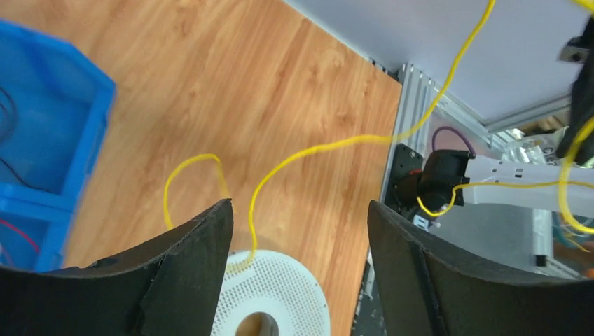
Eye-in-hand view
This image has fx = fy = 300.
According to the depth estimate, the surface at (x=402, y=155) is 611 millimetres from the camera.
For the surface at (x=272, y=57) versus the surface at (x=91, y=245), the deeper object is the surface at (x=272, y=57).
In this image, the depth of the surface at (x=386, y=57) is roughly 705 millimetres.
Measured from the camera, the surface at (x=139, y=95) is 411 millimetres away.
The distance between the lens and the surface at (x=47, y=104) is 358 millimetres.
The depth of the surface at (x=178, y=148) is 421 millimetres.
